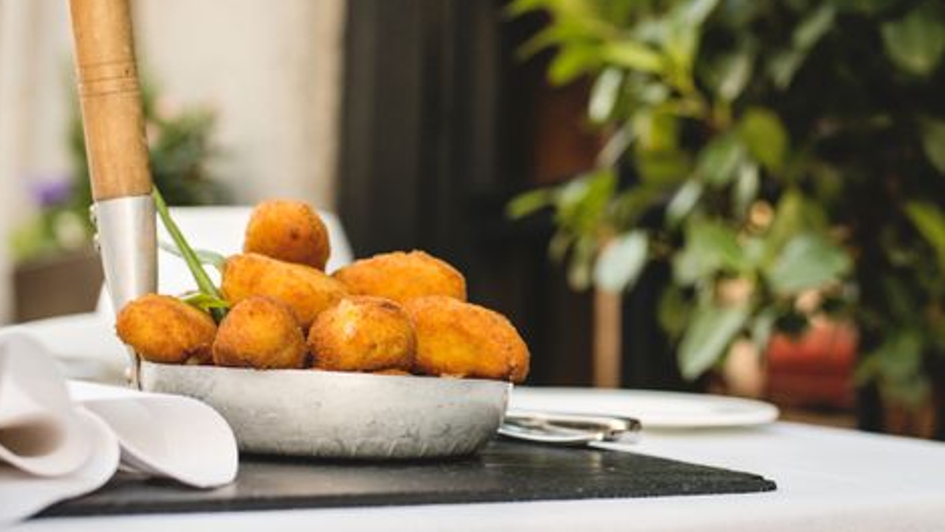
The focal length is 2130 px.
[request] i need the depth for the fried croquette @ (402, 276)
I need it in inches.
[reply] Approximately 34.9 in
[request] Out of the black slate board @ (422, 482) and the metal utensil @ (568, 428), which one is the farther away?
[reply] The metal utensil
